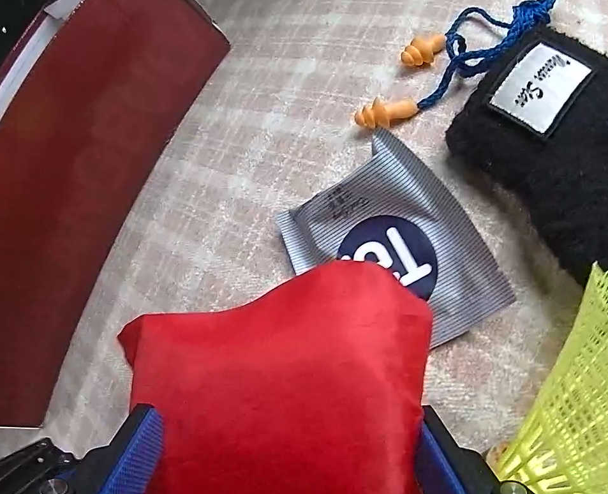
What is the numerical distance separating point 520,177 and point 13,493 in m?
0.236

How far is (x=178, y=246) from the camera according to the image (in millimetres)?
200

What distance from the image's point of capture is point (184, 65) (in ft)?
0.722

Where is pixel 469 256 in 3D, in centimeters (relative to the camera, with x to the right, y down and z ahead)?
(5.4, 0.2, 12.1)

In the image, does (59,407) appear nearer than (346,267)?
No

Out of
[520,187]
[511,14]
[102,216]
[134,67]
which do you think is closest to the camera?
[520,187]

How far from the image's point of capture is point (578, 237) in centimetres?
9.3

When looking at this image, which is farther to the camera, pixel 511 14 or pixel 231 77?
pixel 231 77

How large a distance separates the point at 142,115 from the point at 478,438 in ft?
0.757

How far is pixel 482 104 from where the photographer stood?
0.124 metres

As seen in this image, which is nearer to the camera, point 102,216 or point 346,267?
point 346,267

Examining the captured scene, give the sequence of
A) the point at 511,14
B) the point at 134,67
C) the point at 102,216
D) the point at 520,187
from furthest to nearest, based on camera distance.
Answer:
the point at 102,216 > the point at 134,67 > the point at 511,14 > the point at 520,187

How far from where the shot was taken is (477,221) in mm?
135

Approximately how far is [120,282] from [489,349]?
19.5 centimetres

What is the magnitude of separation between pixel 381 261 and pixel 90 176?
167 mm

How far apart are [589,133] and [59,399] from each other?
0.312 metres

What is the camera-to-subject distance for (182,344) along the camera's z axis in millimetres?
114

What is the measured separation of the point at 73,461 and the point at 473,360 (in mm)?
166

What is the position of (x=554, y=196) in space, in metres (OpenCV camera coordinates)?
(0.076, -0.018, 0.103)

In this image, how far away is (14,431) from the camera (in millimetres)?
238

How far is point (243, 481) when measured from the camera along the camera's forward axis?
0.313ft

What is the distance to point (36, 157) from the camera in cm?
16.9

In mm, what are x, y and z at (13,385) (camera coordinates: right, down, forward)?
(-188, 83, 194)
